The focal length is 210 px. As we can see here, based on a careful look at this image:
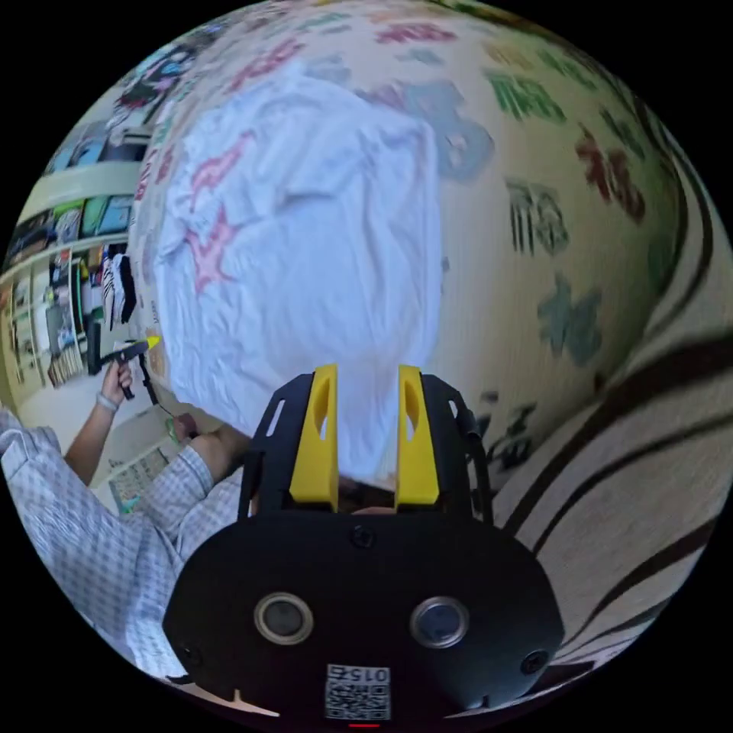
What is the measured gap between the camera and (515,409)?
0.165 metres

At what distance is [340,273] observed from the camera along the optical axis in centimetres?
17.4

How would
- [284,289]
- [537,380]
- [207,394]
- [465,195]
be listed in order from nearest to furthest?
[465,195]
[537,380]
[284,289]
[207,394]

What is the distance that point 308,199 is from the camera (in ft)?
0.513

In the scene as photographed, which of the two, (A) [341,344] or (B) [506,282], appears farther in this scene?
(A) [341,344]

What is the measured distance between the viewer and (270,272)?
195 millimetres

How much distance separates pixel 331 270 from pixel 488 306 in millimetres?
134

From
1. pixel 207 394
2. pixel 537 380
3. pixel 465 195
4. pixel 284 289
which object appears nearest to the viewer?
pixel 465 195

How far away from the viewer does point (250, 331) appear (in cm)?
23.2

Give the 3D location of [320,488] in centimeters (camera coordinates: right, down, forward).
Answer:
(-1.5, 3.6, 6.0)

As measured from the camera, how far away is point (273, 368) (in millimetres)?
238

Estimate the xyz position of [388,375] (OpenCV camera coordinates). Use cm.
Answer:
(1.7, 0.2, 19.4)

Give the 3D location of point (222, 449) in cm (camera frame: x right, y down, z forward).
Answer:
(-39.4, 20.5, 47.8)

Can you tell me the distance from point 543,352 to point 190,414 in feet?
7.152

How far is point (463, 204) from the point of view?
0.124 meters

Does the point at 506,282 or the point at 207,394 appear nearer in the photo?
the point at 506,282

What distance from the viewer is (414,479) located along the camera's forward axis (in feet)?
0.205

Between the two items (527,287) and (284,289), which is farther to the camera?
(284,289)

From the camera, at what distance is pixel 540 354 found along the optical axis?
0.469ft

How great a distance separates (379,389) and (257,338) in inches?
6.08

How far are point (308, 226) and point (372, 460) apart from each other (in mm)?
257

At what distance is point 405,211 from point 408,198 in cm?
1.2

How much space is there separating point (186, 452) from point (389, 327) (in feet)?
1.896
